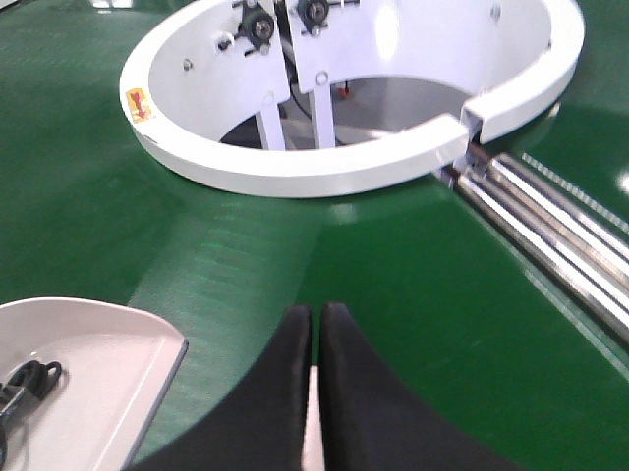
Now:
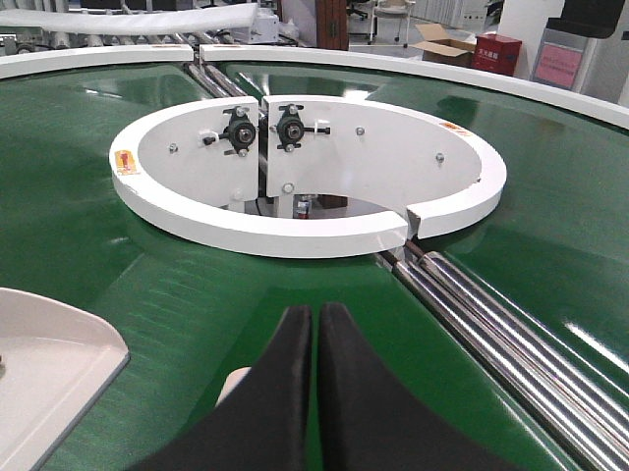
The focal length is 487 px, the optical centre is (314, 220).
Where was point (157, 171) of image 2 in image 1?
[176, 98]
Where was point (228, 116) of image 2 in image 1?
[239, 10]
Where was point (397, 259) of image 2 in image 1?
[459, 172]
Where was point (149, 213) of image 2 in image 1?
[176, 165]
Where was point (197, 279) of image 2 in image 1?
[240, 237]
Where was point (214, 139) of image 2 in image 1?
[230, 42]
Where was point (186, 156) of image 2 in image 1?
[203, 70]
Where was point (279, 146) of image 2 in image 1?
[303, 32]
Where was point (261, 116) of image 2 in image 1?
[277, 0]
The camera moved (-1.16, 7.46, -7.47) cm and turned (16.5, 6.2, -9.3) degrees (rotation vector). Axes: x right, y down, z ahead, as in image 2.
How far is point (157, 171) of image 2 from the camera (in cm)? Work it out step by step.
Match in image 1: (176, 98)
Lens distortion: small
Without the rotation = (176, 98) rotated by (-16.5, -6.2, 9.3) degrees = (134, 214)
Parallax in y = 214 - 171 = 43 px
Pixels from centre = 214 - 220 = -6 px
Depth = (focal length * move down - pixels from centre * move ahead) / parallax = (487 * 7.46 - (-6) * (-7.47)) / 43 = (3633.02 - 44.82) / 43 = 3588.2 / 43 = 83.4 cm
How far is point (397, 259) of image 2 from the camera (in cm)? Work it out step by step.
Match in image 1: (459, 172)
Lens distortion: small
Without the rotation = (459, 172) rotated by (-16.5, -6.2, 9.3) degrees = (400, 332)
Parallax in y = 332 - 259 = 73 px
Pixels from centre = 332 - 220 = 112 px
Depth = (focal length * move down - pixels from centre * move ahead) / parallax = (487 * 7.46 - 112 * (-7.47)) / 73 = (3633.02 - (-836.64)) / 73 = 4469.66 / 73 = 61.2 cm
